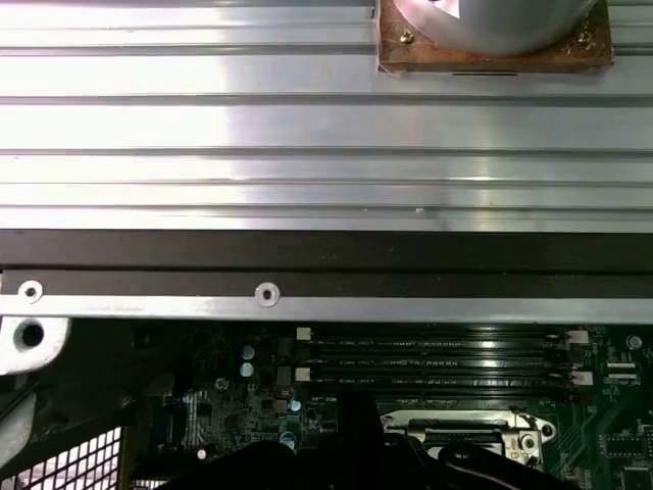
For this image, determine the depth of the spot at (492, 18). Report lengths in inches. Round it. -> About 10in.
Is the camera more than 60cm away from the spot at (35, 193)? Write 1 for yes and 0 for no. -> 0
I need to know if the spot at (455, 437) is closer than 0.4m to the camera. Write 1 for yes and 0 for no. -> 1
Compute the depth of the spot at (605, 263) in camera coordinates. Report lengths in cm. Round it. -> About 8cm.
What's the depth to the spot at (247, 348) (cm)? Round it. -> About 22cm.
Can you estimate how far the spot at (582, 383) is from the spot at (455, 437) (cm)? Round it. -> About 7cm.
